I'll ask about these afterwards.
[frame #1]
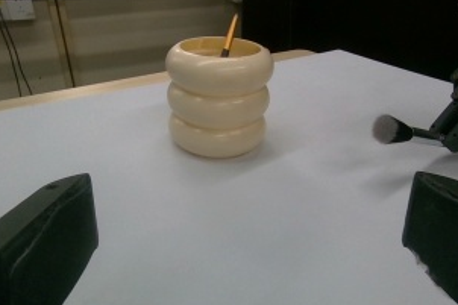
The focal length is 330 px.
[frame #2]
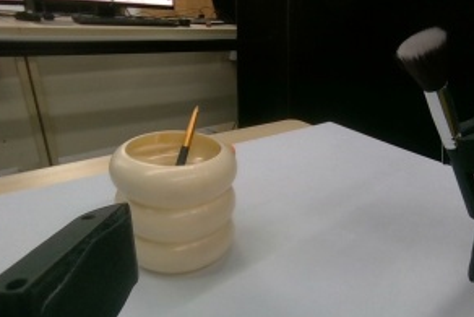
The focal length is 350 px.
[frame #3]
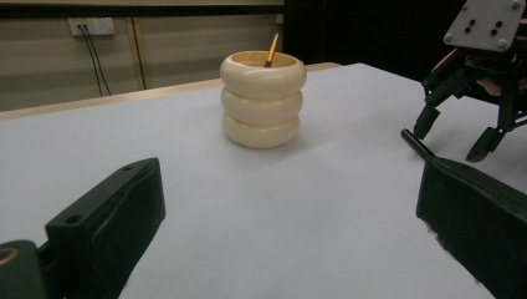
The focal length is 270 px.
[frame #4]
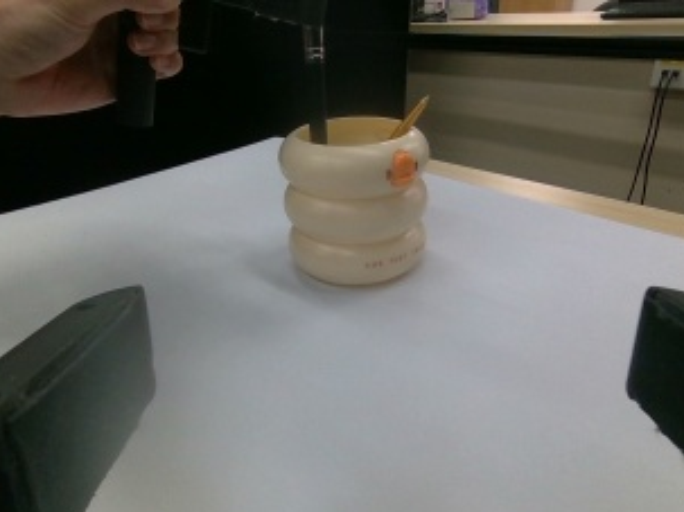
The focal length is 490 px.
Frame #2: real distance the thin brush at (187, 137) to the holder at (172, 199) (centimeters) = 8
